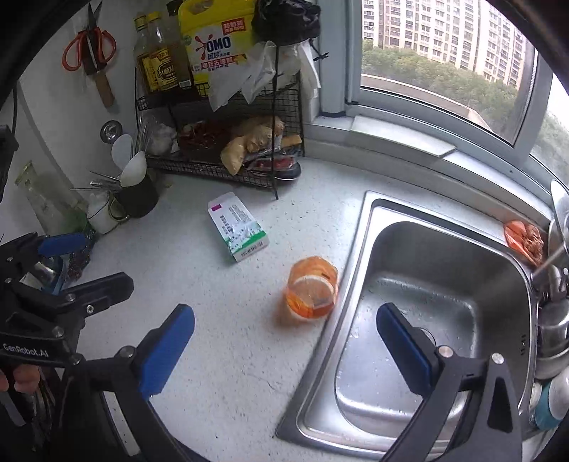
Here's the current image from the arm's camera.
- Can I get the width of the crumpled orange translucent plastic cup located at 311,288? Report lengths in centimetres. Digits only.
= 5.3
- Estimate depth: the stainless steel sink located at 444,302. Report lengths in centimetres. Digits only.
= 40.6
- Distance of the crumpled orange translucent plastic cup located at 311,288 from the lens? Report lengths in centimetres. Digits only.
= 21.7
